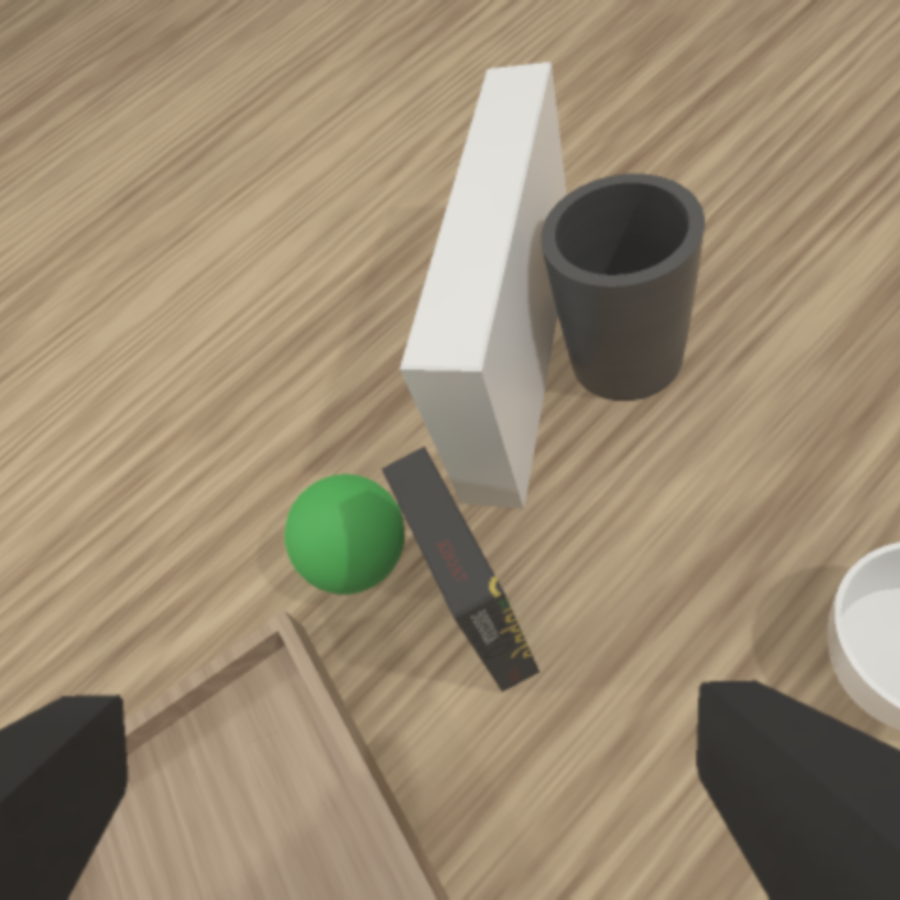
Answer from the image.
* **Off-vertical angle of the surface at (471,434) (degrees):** 0 degrees
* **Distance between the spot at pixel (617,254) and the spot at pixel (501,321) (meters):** 0.076 m
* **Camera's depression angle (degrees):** 56 degrees
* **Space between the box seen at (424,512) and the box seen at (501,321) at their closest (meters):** 0.017 m
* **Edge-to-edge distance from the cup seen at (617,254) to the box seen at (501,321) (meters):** 0.004 m
